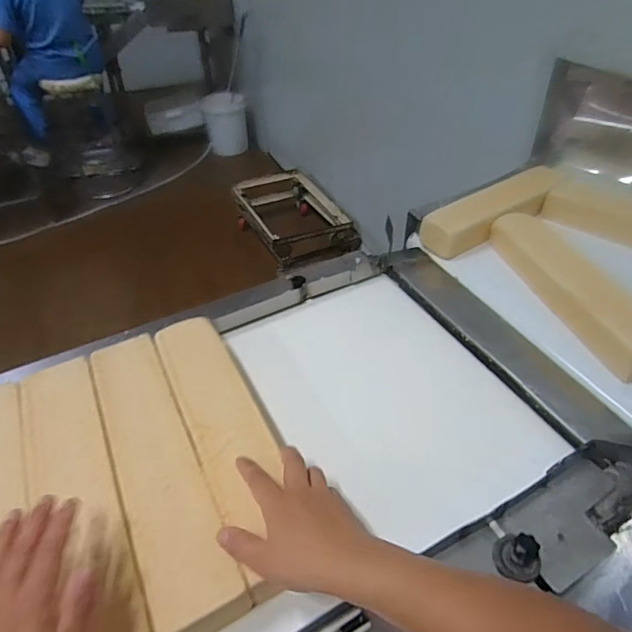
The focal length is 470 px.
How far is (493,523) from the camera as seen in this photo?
1.525 ft

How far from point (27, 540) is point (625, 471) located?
1.851ft

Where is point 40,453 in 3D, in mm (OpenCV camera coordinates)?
(-289, 144, 504)

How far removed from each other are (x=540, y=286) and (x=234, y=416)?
1.575ft

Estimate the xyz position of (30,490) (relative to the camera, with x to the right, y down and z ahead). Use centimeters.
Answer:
(-28.0, 17.2, 47.2)

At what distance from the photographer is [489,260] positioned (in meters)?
0.779

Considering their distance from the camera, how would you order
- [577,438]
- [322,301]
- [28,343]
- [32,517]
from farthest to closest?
[28,343], [322,301], [577,438], [32,517]

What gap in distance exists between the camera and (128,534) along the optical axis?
0.434 meters

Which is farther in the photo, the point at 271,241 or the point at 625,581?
the point at 271,241

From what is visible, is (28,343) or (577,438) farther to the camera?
(28,343)

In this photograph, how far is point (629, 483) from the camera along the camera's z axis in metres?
0.480

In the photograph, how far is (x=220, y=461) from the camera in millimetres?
484

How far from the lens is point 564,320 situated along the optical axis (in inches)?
25.20

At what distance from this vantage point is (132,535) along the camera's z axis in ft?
1.419

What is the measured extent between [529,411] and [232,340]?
16.27 inches

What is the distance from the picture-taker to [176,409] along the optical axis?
54.0 centimetres

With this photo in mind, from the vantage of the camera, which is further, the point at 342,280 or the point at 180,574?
the point at 342,280

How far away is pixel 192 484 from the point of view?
467 millimetres

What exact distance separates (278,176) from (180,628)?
2613 mm

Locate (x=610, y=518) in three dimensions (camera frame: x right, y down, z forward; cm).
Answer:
(29.2, 20.1, 45.3)

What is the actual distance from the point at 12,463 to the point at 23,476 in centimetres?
2.4

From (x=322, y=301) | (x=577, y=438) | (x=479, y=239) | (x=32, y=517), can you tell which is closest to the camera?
(x=32, y=517)

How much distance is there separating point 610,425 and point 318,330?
390 millimetres
